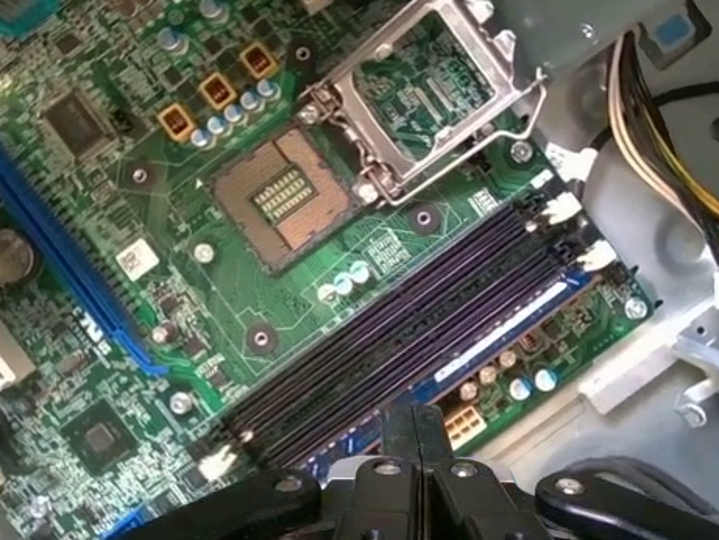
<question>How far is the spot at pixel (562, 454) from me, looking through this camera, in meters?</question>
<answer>Approximately 0.250 meters.</answer>
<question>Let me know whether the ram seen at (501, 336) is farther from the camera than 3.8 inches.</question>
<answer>Yes.</answer>
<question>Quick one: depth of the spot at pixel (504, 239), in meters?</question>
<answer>Approximately 0.223 meters.</answer>
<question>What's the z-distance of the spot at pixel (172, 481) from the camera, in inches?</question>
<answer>Approximately 9.4 inches.</answer>
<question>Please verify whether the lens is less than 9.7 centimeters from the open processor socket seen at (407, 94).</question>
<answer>No.</answer>
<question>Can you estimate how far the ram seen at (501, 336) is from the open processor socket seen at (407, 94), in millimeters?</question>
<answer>Approximately 93 millimeters.</answer>
